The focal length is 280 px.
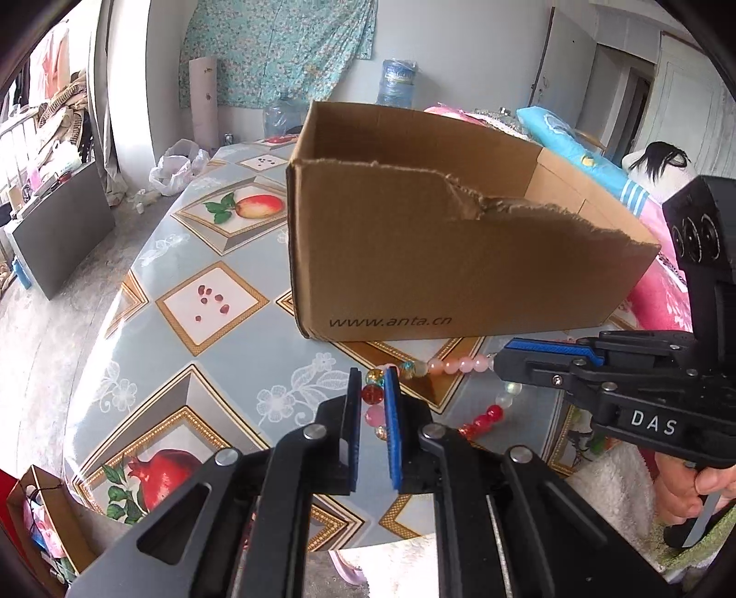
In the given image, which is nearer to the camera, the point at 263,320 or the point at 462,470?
the point at 462,470

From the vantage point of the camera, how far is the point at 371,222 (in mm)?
114

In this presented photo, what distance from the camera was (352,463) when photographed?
7.1cm

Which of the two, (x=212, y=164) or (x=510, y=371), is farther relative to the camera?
(x=212, y=164)

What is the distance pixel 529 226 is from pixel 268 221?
0.235 m

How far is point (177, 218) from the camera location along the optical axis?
0.833 feet

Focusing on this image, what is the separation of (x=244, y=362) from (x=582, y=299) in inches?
9.88

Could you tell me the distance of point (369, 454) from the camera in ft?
0.441

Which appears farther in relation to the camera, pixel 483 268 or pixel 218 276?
pixel 218 276

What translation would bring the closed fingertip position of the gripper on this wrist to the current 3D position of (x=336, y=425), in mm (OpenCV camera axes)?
(-9, 0, -50)

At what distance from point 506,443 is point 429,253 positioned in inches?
4.75

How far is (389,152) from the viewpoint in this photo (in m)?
0.285

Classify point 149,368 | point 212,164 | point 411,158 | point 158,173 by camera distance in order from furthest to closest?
point 158,173 > point 212,164 > point 411,158 > point 149,368

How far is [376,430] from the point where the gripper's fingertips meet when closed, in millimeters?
32

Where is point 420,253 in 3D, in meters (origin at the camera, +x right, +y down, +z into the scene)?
(0.024, -0.027, 0.131)

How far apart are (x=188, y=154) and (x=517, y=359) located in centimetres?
190.8

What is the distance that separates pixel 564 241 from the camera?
130 mm

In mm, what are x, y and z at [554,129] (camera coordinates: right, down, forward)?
(585, -574, 613)

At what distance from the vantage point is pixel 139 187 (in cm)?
116.9

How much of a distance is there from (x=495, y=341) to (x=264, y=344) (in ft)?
0.532

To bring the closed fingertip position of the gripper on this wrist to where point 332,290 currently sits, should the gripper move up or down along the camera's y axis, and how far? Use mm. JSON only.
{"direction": "up", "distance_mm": 45}

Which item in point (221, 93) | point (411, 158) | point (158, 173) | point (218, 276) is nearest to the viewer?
point (218, 276)

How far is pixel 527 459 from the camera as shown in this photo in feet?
0.198

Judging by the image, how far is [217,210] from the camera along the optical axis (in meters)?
0.266

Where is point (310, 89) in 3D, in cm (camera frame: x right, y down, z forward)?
(-41.4, -157.5, 153.4)

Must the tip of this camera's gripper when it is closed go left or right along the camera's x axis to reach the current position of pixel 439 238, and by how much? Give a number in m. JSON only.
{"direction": "right", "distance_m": 0.033}

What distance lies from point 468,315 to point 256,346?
136 mm
